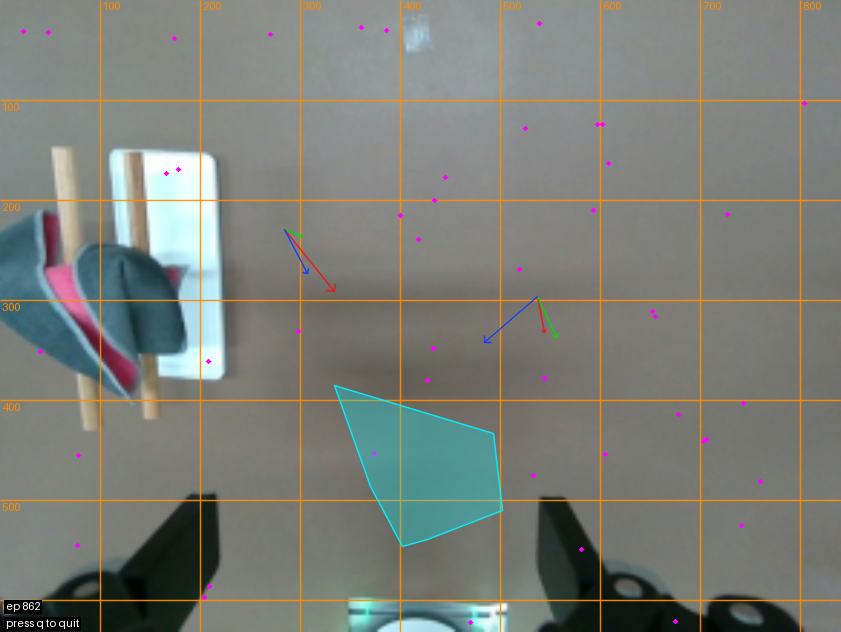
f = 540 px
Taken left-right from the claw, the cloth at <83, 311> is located 0.251 m left.
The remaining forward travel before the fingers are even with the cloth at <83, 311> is 0.261 m.
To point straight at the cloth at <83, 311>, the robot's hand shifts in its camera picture up.
